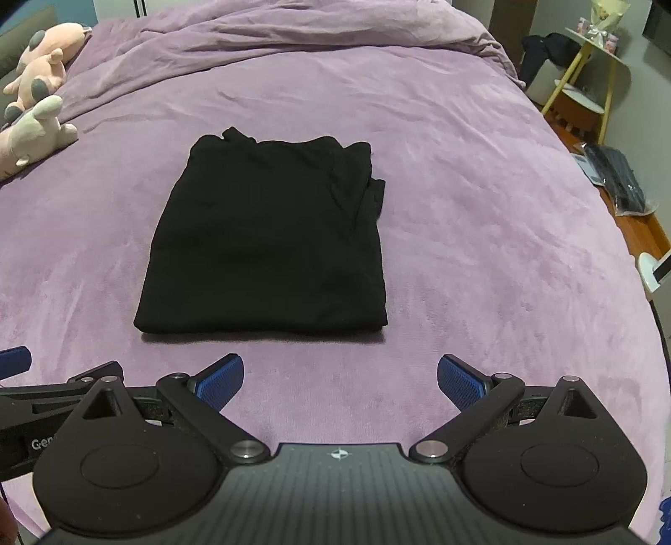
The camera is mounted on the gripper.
farther from viewpoint the black garment seen at column 269, row 243 vs the bed seen at column 482, row 201: bed
farther from viewpoint point column 232, row 191 vs point column 524, row 108: point column 524, row 108
farther from viewpoint point column 143, row 229 vs point column 506, row 112: point column 506, row 112
farther from viewpoint point column 220, row 147 vs point column 276, row 53: point column 276, row 53
distance between point column 524, row 108 and the bed seen at column 482, row 201 (centimetres): 39
